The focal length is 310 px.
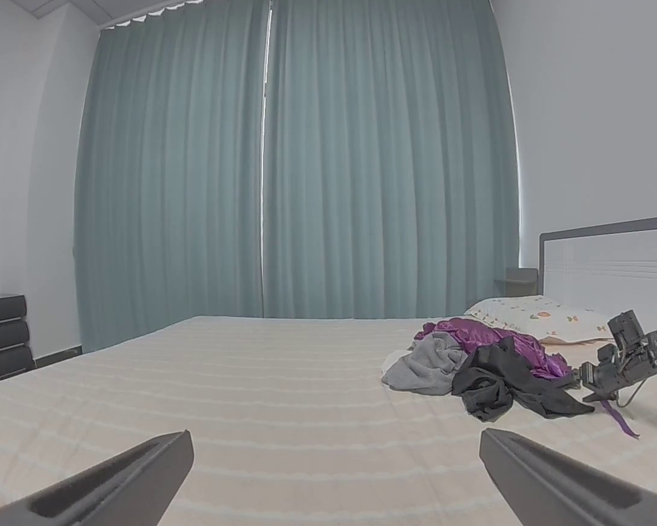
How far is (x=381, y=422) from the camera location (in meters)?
0.532

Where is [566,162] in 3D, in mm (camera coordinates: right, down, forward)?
(1213, -535, 1338)

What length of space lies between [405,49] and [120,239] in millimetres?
2462

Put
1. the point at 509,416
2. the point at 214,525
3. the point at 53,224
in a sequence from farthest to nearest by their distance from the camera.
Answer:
the point at 53,224
the point at 509,416
the point at 214,525

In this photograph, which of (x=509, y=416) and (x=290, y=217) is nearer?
(x=509, y=416)

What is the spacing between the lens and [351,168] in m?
1.968

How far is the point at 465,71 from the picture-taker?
1.895 metres

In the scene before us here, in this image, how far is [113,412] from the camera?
20.58 inches

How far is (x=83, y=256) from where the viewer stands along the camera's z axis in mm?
2146

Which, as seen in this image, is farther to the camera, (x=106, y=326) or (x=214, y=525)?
(x=106, y=326)

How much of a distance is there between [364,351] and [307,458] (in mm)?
609

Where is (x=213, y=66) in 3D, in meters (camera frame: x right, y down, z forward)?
(-0.843, -1.451, 2.041)

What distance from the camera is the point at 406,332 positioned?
128.8 centimetres

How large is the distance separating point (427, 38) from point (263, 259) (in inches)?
76.11

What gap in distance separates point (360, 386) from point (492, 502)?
428 millimetres

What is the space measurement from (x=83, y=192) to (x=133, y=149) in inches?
22.60

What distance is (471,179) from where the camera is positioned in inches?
75.19

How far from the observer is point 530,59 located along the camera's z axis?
1.535 meters

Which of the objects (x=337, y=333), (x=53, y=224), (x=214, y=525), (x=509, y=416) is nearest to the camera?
(x=214, y=525)

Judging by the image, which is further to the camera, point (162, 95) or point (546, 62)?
point (162, 95)

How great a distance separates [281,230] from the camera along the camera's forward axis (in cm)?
201.0

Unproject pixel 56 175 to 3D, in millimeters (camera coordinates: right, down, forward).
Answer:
(-2107, -710, 1948)

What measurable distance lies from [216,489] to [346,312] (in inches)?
65.47
